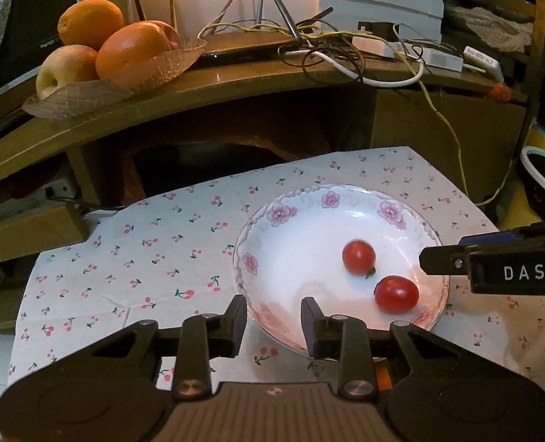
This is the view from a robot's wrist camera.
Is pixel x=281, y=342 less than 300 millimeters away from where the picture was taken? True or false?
true

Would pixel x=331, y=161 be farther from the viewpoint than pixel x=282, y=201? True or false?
true

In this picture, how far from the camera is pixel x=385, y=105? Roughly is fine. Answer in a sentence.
From the viewpoint of this photo, pixel x=385, y=105 is 368 millimeters away.

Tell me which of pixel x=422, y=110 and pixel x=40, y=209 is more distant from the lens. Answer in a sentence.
Ranking pixel x=422, y=110 and pixel x=40, y=209 by depth, the farther comes out as pixel x=422, y=110.

